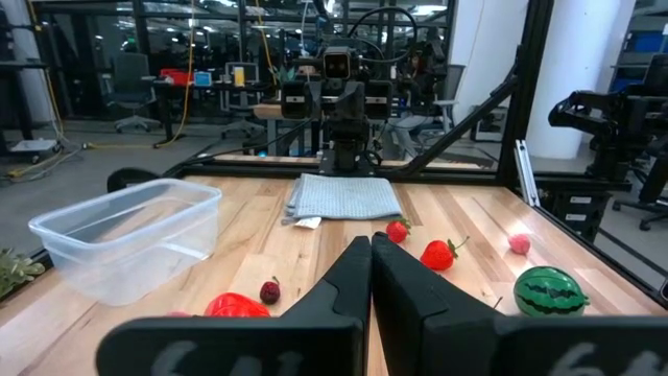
**Question:** Seen from the camera, to align the gripper with the strawberry at (439, 255), should I move the gripper right or left?
**Answer:** Right.

**Question:** Relative to the gripper in the camera image, which side does the small red fruit at (269, 291) occupy, left or right?
**Answer:** Left.

**Question:** Were the strawberry at (439, 255) swapped with the small red fruit at (269, 291), would the strawberry at (439, 255) move toward the right side of the frame?
**Answer:** No.

